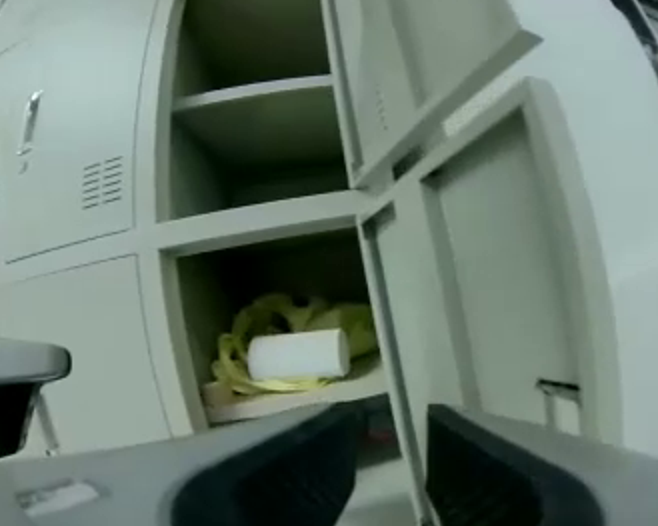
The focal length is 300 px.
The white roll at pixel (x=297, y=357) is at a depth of 40.6cm.
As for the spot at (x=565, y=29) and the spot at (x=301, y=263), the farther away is the spot at (x=301, y=263).
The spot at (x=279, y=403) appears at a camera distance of 38.9cm.
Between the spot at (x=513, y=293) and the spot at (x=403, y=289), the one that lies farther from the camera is the spot at (x=403, y=289).
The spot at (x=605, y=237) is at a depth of 28.4cm.
